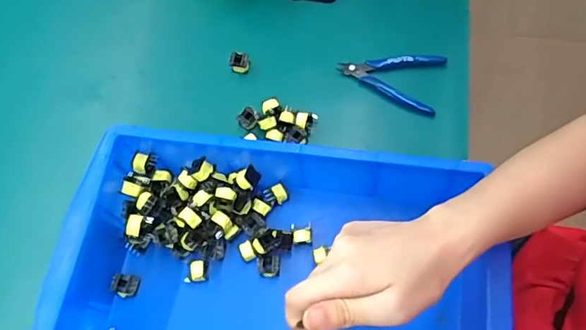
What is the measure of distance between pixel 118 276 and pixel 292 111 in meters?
0.239

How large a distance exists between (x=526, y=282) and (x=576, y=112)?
5.888 ft

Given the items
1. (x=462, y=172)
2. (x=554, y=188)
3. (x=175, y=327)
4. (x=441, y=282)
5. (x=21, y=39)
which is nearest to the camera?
(x=441, y=282)

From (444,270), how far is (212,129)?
31.8 centimetres

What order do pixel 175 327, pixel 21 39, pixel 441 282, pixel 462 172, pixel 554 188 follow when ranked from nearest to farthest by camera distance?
pixel 441 282 → pixel 554 188 → pixel 462 172 → pixel 175 327 → pixel 21 39

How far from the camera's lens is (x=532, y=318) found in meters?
0.464

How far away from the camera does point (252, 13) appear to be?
0.613 metres

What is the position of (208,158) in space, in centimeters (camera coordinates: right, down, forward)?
(-7.8, -0.6, 47.3)

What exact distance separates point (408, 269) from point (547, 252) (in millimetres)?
275

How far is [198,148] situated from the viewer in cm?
46.5

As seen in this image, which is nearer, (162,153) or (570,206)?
(570,206)

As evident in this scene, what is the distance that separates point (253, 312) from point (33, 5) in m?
0.517

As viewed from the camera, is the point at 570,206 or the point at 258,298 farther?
the point at 258,298

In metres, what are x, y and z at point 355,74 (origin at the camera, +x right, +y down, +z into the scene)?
(0.073, -0.104, 0.563)

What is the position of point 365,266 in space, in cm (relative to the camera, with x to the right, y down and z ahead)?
(4.7, 6.6, 31.2)

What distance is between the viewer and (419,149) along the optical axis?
1.748ft

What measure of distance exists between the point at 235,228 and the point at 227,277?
1.88 inches

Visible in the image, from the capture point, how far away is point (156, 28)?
598 mm

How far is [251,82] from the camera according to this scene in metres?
0.563

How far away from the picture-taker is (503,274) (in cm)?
37.5

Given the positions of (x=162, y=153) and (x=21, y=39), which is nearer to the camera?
(x=162, y=153)

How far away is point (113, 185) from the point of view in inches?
18.53

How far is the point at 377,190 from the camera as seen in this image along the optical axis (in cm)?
48.4
